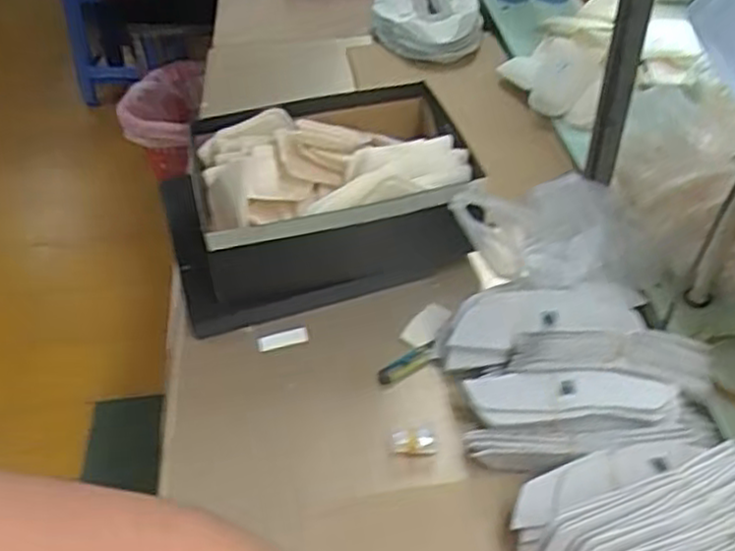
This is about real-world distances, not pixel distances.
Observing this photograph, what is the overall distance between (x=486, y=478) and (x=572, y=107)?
66.9 centimetres

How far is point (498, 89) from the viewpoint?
119.5 cm

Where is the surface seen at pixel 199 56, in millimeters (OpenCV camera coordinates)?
(-461, -601, 2015)

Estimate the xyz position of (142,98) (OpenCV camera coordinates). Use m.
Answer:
(-0.637, -0.500, 2.088)

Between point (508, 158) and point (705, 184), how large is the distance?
0.386m

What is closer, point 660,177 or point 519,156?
point 660,177

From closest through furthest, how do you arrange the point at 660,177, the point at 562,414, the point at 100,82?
the point at 562,414 → the point at 660,177 → the point at 100,82

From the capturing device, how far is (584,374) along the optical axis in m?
0.692

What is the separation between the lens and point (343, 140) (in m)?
0.879

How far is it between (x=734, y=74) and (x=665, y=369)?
0.284 m

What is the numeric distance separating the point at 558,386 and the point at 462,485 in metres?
0.132

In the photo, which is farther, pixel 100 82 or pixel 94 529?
pixel 100 82

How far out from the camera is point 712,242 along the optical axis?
0.774 metres

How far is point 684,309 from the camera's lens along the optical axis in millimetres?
840

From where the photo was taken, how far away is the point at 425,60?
127.3 cm

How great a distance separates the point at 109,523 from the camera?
31.0cm

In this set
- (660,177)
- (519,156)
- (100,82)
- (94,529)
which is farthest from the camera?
(100,82)

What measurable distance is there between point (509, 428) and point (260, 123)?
0.506 m

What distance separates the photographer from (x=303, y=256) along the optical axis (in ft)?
2.767

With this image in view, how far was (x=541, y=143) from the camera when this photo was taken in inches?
45.14

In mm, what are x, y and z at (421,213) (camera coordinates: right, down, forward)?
(62, -72, 840)

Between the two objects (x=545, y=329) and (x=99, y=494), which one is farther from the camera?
(x=545, y=329)

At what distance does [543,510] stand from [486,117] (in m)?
0.702
